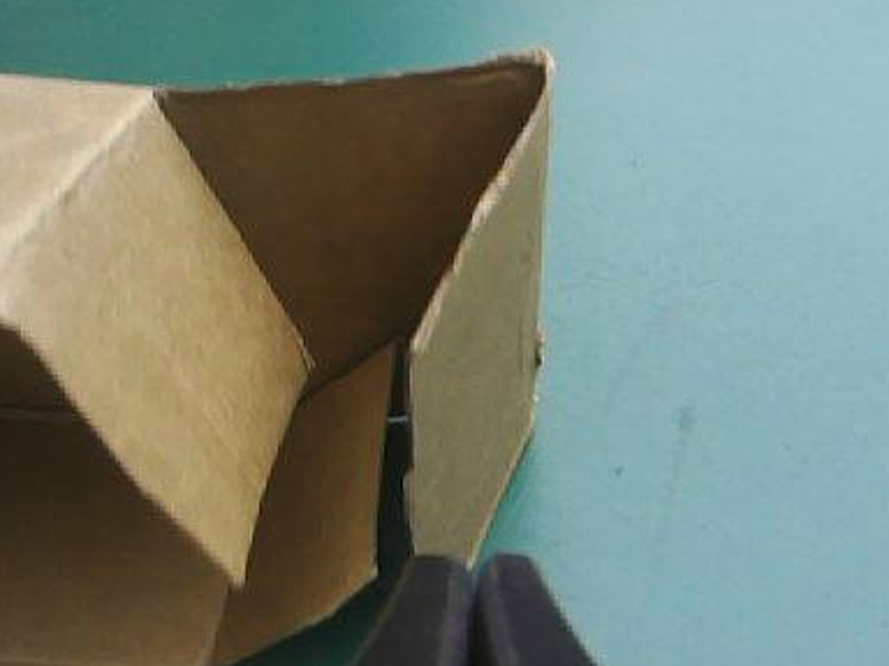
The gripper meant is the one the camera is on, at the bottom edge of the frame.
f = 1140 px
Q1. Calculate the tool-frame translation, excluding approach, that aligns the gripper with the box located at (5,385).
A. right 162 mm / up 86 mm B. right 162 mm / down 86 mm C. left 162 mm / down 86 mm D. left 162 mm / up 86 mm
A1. C

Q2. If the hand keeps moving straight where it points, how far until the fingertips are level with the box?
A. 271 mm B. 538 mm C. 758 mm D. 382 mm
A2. A

